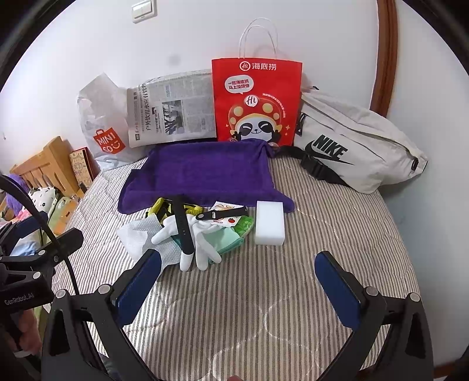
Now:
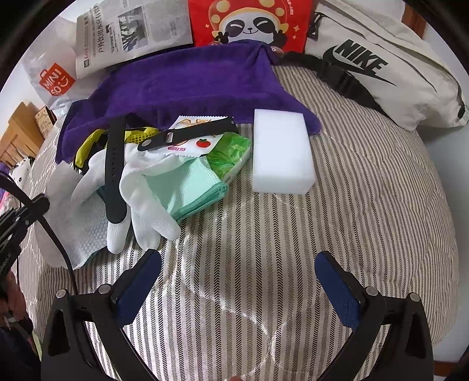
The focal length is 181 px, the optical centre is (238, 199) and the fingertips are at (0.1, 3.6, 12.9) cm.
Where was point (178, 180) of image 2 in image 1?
[218, 236]
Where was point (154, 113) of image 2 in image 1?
[199, 197]
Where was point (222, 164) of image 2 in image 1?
[240, 230]
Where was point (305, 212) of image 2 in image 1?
[281, 254]
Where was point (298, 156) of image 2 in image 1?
[278, 224]
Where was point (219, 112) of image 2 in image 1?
[237, 201]
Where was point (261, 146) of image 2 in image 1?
[259, 221]
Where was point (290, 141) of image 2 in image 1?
[274, 218]
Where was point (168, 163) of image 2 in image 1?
[214, 228]
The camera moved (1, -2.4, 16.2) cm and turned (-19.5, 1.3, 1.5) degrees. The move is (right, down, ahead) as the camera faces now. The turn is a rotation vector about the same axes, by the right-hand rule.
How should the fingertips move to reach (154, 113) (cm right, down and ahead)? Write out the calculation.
Match in image 1: (199, 197)
Lens distortion: too large to triangulate
Estimated depth ≈ 17.8 cm
Right of the camera ≈ -9.8 cm
Down from the camera ≈ -10.0 cm
From the fingertips = (right, down, depth) - fingertips = (-9.8, -10.0, 17.8) - (0.1, 3.6, 12.9) = (-9.9, -13.6, 4.9) cm
Would closing now pinch that exact spot? no
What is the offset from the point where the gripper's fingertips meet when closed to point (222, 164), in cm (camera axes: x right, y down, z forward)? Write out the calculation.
Match in image 1: (240, 230)
Lens distortion: small
With the camera's turn undone = (240, 230) rotated by (19.5, -1.3, -1.5) degrees = (236, 168)
Parallax in x = 236 - 222 = 14 px
Pixels from centre = 236 - 238 = -2 px
Depth = (focal length * move right - pixels from centre * move ahead) / parallax = (181 * 1 - (-2) * 16.2) / 14 = (181 - (-32.4)) / 14 = 213.4 / 14 = 15.2 cm
Right of the camera = (x - centre x) * depth / focal length = (222 - 238) * 15.2 / 181 = -1.3 cm
Down from the camera = (y - centre y) * depth / focal length = (164 - 199) * 15.2 / 181 = -2.9 cm
From the fingertips = (right, down, depth) - fingertips = (-1.3, -2.9, 15.2) - (0.1, 3.6, 12.9) = (-1.4, -6.5, 2.3) cm
Would closing now pinch that exact spot? no
